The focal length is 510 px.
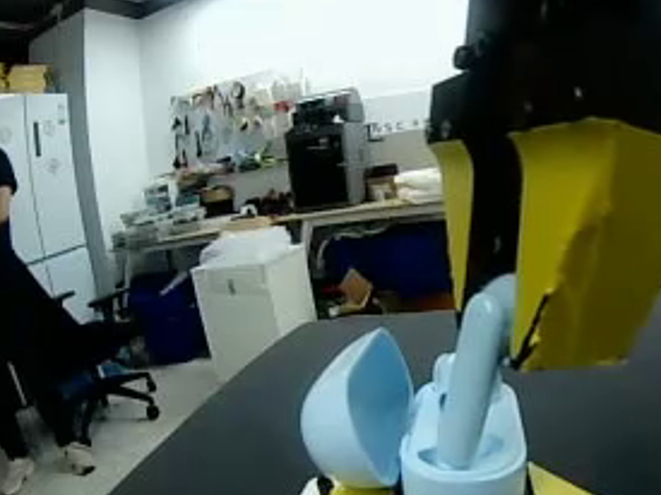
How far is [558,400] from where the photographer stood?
1.222 feet

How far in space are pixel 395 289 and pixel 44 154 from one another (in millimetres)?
2529

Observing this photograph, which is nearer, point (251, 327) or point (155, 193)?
point (251, 327)

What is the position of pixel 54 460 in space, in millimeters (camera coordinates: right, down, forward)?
(-1378, 929, 1996)

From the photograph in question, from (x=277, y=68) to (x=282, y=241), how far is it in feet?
5.104

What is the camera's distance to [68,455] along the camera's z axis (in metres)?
1.910

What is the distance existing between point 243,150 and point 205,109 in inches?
18.75

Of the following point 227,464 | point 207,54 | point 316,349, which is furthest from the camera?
point 207,54

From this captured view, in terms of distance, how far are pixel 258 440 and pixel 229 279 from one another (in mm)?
1935

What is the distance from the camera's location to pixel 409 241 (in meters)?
2.766

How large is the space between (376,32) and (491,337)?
3.329 meters

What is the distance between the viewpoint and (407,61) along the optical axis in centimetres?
304.5

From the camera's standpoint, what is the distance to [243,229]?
2.640 m

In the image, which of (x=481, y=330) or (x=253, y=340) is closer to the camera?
(x=481, y=330)

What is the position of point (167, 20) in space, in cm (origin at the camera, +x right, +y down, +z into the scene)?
(-142.3, -179.7, 369.1)

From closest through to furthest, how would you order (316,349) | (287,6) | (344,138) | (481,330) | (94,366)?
(481,330), (316,349), (94,366), (344,138), (287,6)

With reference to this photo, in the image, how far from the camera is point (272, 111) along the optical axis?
3412 millimetres

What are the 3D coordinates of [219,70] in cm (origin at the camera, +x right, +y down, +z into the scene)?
(-87.2, -128.2, 355.5)

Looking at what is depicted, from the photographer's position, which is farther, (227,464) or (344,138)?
(344,138)

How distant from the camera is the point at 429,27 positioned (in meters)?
2.963

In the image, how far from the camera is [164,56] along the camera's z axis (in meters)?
3.731

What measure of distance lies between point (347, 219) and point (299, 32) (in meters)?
1.479

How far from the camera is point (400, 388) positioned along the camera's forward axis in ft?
0.350
